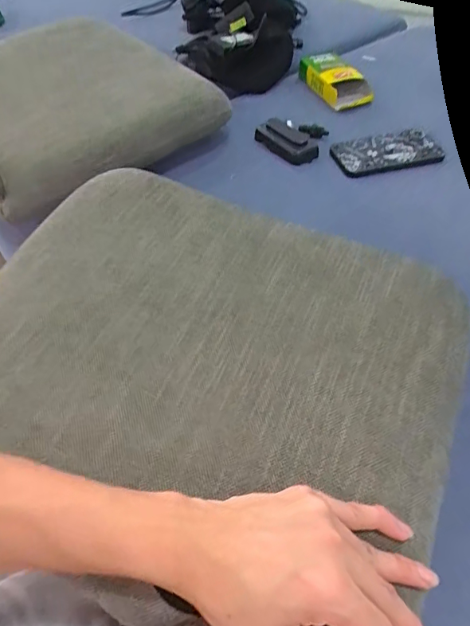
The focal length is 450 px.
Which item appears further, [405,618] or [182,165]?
[182,165]

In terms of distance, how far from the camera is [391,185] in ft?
2.119

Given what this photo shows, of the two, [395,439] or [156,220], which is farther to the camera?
[156,220]

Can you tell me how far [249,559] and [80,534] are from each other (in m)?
0.098

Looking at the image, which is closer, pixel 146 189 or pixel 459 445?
pixel 459 445

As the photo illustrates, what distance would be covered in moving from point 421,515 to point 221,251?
0.284 metres

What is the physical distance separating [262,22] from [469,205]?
494 mm

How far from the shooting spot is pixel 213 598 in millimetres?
253

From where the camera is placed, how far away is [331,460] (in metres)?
0.334

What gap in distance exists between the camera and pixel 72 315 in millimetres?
394

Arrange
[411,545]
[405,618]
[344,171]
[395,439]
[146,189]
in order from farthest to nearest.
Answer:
[344,171]
[146,189]
[395,439]
[411,545]
[405,618]

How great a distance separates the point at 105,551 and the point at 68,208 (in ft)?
1.125

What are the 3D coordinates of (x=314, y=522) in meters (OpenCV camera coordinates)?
(0.048, 0.127, 0.270)

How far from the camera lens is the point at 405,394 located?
363 mm

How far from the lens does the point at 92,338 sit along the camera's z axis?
0.382 m

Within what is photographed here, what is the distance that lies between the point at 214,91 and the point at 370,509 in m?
0.576

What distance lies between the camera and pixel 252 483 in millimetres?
328

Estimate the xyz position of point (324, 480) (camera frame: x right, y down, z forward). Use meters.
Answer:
(0.066, 0.123, 0.328)

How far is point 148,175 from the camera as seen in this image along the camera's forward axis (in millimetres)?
505

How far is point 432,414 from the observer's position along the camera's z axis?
35.7 centimetres

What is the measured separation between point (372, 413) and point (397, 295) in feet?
0.403

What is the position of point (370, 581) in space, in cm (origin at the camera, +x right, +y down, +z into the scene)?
(7.9, 15.8, 26.3)

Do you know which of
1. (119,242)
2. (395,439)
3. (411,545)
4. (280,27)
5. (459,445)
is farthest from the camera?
(280,27)
